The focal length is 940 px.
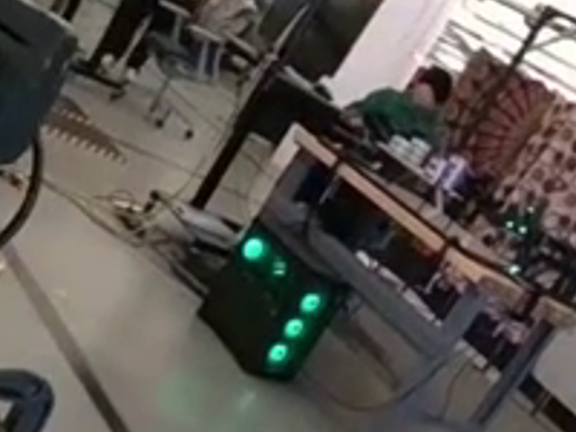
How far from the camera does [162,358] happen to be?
3384 millimetres

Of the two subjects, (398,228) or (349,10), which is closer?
(398,228)

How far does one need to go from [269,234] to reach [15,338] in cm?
131.7

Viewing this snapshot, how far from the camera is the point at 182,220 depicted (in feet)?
15.74

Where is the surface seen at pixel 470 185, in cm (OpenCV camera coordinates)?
(73.8, -11.6, 377.9)

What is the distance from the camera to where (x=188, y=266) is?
4.54 meters

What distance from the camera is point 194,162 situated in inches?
205.45

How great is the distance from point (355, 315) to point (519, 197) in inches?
34.43

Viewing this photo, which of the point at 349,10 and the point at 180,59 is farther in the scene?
the point at 180,59

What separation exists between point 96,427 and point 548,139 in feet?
7.14

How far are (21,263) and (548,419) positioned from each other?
8.940 ft

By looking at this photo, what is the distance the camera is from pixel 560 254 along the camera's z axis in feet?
12.17

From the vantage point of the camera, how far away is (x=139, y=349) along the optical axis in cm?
335.3

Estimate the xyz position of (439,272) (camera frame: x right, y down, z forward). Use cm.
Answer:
(60.0, 22.6, 368.2)

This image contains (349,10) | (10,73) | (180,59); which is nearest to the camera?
(10,73)

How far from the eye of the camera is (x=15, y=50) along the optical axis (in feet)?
1.40

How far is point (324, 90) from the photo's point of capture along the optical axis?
180.48 inches

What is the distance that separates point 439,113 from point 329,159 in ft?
1.74

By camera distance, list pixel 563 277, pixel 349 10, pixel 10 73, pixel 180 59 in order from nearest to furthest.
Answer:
pixel 10 73 < pixel 563 277 < pixel 349 10 < pixel 180 59

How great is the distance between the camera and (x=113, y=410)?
9.199 ft

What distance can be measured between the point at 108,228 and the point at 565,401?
238.5 cm

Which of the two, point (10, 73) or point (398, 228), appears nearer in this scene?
point (10, 73)

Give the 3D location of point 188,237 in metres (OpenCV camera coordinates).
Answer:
(-0.490, 0.117, 4.707)
